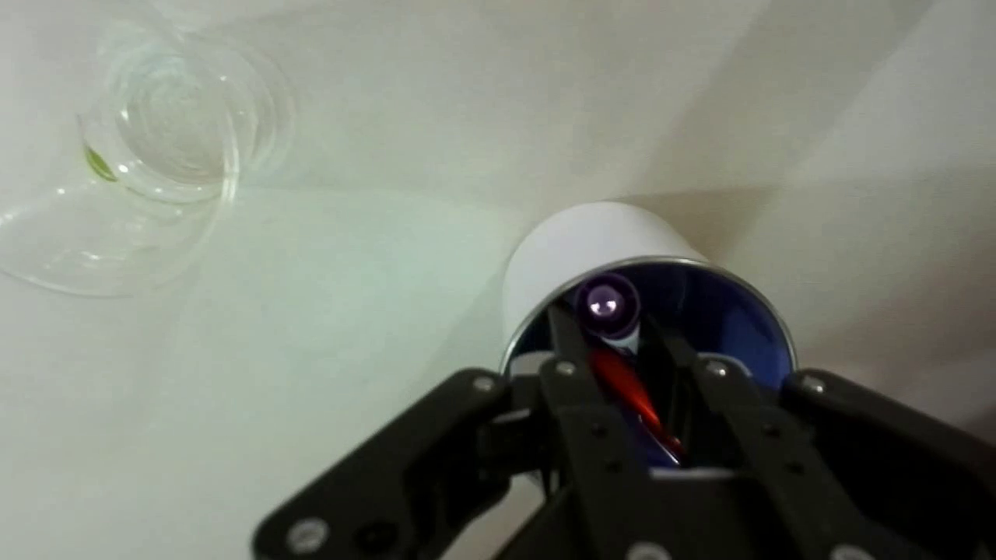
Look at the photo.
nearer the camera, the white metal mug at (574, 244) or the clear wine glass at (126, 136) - the white metal mug
